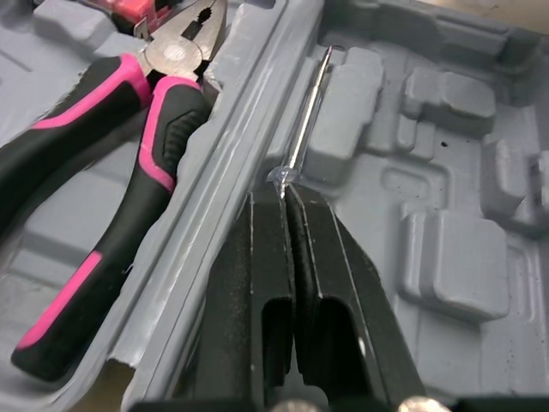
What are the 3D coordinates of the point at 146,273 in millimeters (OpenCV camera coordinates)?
(-35, 19, 93)

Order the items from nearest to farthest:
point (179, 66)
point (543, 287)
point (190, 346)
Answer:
point (190, 346) < point (543, 287) < point (179, 66)

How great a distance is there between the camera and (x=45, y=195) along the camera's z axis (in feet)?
0.372

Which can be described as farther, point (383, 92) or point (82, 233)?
point (383, 92)

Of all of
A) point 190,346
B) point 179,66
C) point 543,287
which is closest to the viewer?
point 190,346

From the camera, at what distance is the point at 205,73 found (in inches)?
5.21

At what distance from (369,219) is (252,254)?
6.4 cm

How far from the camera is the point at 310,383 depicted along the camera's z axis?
0.066 metres

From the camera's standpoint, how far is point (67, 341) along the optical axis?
8.4 cm

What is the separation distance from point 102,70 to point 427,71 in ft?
0.419

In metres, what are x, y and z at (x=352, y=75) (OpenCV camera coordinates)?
(0.032, -0.053, 0.138)

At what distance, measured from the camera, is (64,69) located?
145mm

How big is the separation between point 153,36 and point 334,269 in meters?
0.128

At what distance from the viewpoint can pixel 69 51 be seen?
14.6cm

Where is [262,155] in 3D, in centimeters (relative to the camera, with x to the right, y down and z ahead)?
(-0.4, -1.7, 11.8)

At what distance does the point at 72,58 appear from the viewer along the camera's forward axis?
0.479 ft

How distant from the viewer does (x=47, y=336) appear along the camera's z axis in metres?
0.082

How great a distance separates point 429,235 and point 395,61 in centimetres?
9.4

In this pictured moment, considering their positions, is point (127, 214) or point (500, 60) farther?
point (500, 60)

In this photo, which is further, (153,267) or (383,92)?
(383,92)

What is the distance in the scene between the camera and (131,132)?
0.127 meters

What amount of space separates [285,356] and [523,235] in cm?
10.4
